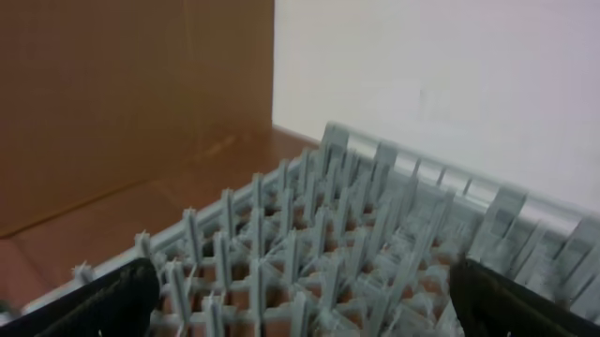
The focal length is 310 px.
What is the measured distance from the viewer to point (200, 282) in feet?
1.139

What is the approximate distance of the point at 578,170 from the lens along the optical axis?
455 millimetres

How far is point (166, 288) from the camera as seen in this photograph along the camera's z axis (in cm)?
33.0

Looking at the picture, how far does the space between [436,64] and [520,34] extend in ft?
0.390

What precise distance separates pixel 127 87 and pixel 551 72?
62.4 centimetres

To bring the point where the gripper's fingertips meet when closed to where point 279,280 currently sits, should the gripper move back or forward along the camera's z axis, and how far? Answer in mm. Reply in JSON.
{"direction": "forward", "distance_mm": 266}

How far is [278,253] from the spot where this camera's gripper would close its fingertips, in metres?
0.308

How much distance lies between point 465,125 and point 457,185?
121 mm

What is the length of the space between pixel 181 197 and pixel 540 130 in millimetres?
576

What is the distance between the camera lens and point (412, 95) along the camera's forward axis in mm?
553

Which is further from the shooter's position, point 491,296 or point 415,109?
point 415,109

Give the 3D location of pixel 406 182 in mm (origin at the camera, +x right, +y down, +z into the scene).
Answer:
(171, 21, 503)

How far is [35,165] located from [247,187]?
285 mm

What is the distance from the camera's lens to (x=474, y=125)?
1.681ft

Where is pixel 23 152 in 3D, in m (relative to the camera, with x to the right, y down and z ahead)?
(-0.361, -0.022, 0.390)

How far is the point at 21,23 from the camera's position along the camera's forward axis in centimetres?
34.5

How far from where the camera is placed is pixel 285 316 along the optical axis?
322 millimetres

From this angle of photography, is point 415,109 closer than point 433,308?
No

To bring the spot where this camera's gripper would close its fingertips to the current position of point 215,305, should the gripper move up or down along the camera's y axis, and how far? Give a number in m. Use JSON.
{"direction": "down", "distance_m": 0.077}

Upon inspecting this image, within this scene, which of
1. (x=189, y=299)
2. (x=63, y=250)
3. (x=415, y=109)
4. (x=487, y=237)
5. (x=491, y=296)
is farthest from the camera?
(x=415, y=109)

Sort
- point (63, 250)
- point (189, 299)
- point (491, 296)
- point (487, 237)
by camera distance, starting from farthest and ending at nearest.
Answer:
point (487, 237), point (63, 250), point (189, 299), point (491, 296)

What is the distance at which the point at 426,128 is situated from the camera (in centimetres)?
56.1

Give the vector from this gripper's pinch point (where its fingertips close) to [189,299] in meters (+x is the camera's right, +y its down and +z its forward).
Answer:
(-0.121, 0.107, 0.231)

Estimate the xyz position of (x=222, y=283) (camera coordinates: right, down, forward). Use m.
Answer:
(-0.088, 0.126, 0.335)

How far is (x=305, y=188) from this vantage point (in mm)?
514

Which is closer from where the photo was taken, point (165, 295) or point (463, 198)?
point (165, 295)

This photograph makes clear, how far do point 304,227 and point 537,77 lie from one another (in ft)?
1.336
